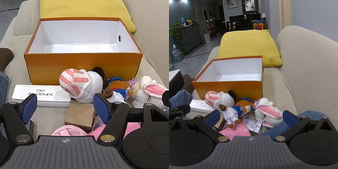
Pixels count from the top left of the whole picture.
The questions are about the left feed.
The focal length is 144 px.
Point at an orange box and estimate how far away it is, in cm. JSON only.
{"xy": [84, 66], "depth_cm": 34.8}
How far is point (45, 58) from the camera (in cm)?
34.8
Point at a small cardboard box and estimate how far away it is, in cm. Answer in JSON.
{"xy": [79, 114], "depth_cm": 29.8}
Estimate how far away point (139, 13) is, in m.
0.59
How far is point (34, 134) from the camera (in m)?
0.31
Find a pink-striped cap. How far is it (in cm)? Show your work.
Pixel: (80, 86)
Edges: (77, 101), (83, 69)
Apparent span = sqrt((83 - 77)^2 + (101 - 69)^2) = 33 px
Physical span ≈ 7.3 cm
Depth = focal length * physical span / apparent span = 144 * 7.3 / 33 = 31.9 cm
